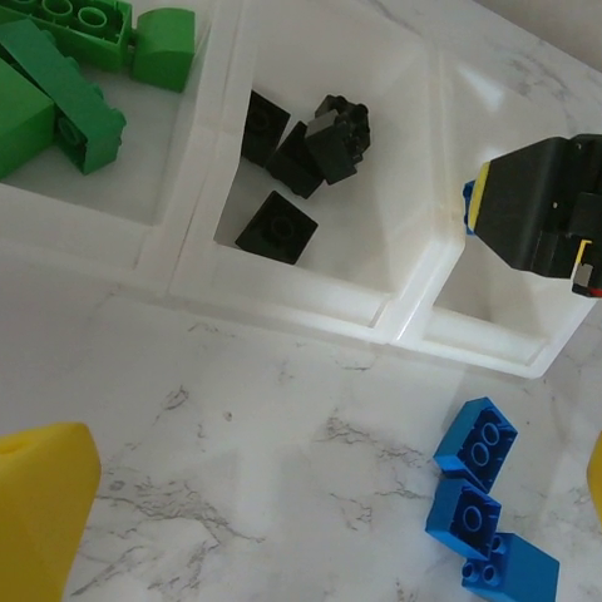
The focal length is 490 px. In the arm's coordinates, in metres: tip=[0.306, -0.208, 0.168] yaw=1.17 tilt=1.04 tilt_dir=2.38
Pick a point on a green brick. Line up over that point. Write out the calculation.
Green brick: at (90, 126)
Spot straight below the gripper: (163, 485)
Gap right in the picture: about -0.064 m
Gap up in the picture: about 0.149 m
Picture right, in the arm's axes = (cos(yaw), sin(yaw)) = (cos(1.17), sin(1.17)) = (0.390, 0.921)
Picture up, in the arm's axes = (-sin(yaw), cos(yaw)) = (-0.921, 0.390)
Move = gap right * picture right + gap up * picture up = -0.064 * (0.390, 0.921) + 0.149 * (-0.921, 0.390) = (-0.162, -0.001) m
New position = tip + move = (0.306, -0.208) + (-0.162, -0.001) = (0.144, -0.209) m
Distance to move = sqrt((-0.162)^2 + (-0.001)^2) = 0.162 m
Already lined up (within 0.02 m)? 0.162 >= 0.02, so no
